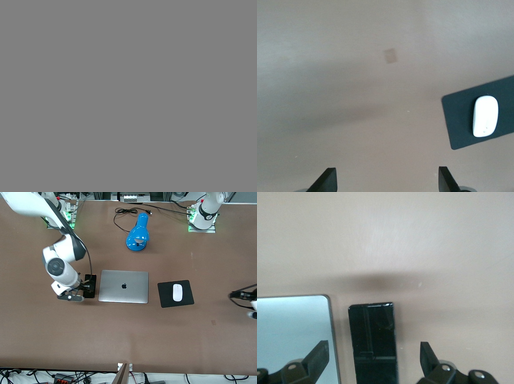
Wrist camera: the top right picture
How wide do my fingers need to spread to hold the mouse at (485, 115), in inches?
2.4 inches
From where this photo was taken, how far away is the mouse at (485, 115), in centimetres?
42.5 centimetres
